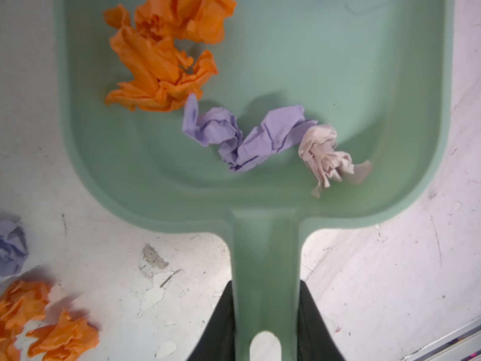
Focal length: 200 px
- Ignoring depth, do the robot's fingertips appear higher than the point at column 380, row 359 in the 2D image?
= yes
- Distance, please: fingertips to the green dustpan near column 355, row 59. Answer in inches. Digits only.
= 4.5
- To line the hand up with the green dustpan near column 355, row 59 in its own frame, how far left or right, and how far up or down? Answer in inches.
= 1.7 right, 3.6 up
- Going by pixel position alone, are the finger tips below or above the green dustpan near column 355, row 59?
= below
